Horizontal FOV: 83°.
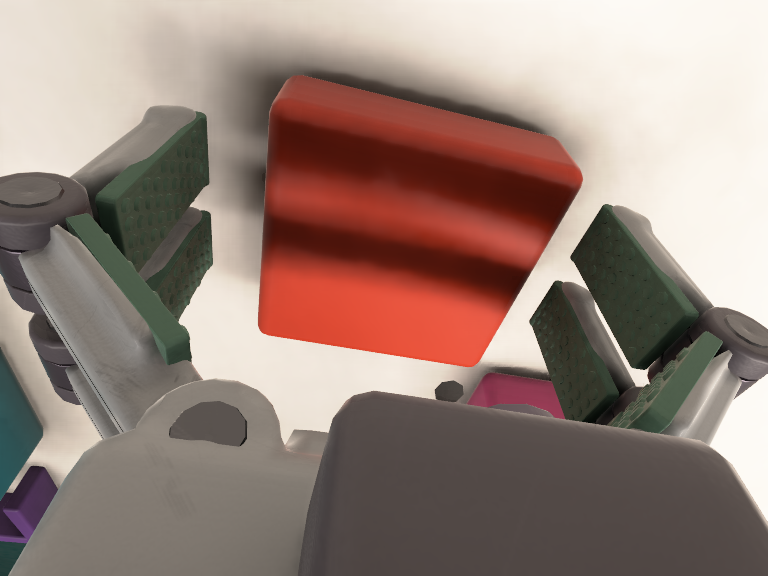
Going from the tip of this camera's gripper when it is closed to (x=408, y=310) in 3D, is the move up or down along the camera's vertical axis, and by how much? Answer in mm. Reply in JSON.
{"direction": "down", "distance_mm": 25}

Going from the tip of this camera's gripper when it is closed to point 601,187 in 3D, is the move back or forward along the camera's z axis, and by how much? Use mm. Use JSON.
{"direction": "forward", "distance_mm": 19}

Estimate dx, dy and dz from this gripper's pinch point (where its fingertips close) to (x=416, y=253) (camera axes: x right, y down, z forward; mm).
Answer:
(7, 6, 2)

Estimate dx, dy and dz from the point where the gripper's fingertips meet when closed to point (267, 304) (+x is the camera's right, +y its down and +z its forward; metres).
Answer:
(-0.045, 0.023, 0.018)

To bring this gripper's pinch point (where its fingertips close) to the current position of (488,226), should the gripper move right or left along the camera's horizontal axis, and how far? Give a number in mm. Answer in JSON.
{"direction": "right", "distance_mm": 28}

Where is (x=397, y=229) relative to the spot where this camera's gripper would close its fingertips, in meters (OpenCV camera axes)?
(0.000, -0.001, -0.004)

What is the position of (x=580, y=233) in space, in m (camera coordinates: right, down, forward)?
(0.076, -0.021, 0.167)

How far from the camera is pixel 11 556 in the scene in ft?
9.048

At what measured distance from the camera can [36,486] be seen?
28.7cm

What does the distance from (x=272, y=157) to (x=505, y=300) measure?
8.9cm

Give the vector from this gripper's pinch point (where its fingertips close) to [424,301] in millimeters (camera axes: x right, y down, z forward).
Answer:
(11, 22, 16)

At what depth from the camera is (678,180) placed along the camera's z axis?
0.500 feet

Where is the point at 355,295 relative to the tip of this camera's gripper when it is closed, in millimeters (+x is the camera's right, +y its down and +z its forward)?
(-13, 19, 14)

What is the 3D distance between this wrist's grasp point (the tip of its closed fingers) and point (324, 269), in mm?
26

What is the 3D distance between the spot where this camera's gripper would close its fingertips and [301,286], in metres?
0.037

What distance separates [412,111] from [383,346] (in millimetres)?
85

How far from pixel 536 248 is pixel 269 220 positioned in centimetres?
8.3

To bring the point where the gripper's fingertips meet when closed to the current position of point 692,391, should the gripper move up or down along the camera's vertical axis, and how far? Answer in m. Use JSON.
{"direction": "down", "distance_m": 0.035}

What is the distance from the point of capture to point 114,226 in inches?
3.17

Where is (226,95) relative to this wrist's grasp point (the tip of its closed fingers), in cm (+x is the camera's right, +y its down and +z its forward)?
(-5.3, -4.3, 0.0)
